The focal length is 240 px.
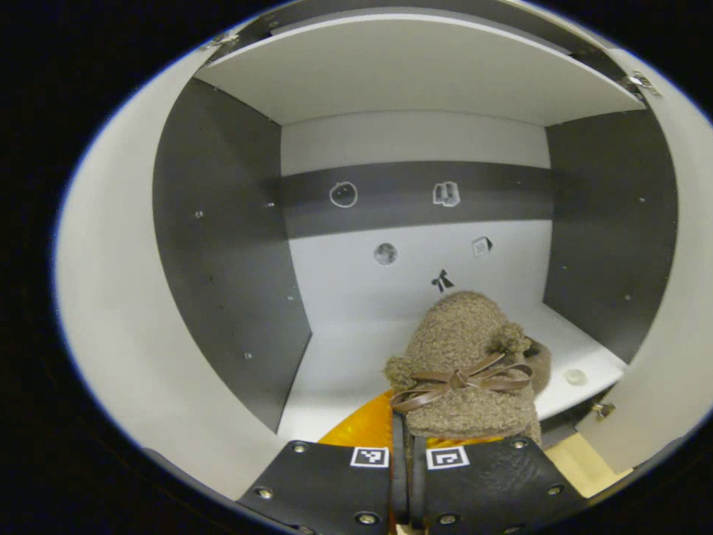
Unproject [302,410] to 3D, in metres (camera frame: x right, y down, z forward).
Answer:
(-0.090, 0.229, 0.279)

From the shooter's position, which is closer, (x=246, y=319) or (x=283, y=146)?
(x=246, y=319)

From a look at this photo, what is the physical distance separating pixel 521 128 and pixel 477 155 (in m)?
0.137

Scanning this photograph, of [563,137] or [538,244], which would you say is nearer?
[563,137]

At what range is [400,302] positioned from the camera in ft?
1.468

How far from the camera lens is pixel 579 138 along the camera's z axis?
0.204 metres

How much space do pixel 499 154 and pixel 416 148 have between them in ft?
0.526

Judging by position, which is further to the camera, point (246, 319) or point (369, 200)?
point (369, 200)

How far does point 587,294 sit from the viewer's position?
270 mm

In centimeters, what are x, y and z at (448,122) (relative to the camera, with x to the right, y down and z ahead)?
(14.7, -29.6, 32.6)

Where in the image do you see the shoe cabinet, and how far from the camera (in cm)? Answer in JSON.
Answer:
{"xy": [223, 245], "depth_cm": 22.8}

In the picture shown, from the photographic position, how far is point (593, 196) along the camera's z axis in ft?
0.743

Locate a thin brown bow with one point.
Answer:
(463,378)

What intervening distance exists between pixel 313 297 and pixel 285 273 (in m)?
0.090

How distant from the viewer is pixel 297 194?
394 mm

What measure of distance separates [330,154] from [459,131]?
0.235 metres

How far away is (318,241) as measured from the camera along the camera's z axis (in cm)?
42.2

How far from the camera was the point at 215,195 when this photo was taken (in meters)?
0.209

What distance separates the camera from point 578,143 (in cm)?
21.4
